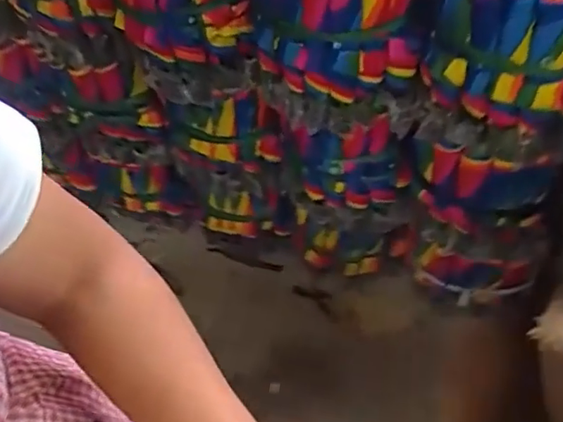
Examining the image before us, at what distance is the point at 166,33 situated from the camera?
93.0 centimetres

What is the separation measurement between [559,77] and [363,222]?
1.782 ft

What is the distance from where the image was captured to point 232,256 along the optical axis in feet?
4.959

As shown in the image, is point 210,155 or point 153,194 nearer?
point 210,155

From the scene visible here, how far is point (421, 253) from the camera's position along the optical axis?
3.761ft

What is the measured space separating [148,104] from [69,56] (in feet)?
0.640

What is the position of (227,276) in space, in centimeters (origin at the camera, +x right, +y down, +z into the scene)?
(-14.1, 17.4, 147.7)

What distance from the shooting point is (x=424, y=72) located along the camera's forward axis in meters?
0.821

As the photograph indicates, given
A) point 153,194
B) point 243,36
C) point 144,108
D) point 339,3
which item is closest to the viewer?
point 339,3

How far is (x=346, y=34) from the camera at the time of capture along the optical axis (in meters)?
0.776

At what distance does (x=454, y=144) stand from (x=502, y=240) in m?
0.306

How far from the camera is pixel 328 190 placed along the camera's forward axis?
108.0 cm

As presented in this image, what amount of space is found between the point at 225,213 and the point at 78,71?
0.476m

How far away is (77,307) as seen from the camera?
14.35 inches

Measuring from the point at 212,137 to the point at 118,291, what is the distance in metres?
0.829

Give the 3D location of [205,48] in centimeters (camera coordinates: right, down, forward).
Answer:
(-13.6, -29.3, 94.8)

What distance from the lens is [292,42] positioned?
0.844 meters

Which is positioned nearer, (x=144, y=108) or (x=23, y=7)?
(x=23, y=7)

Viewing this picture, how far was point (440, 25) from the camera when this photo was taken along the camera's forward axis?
732 mm

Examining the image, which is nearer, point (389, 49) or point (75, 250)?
point (75, 250)

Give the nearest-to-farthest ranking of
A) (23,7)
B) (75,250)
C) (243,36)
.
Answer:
(75,250)
(243,36)
(23,7)

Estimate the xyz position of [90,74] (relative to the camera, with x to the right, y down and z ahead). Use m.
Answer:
(-0.433, -0.315, 1.229)

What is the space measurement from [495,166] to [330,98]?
0.982 ft
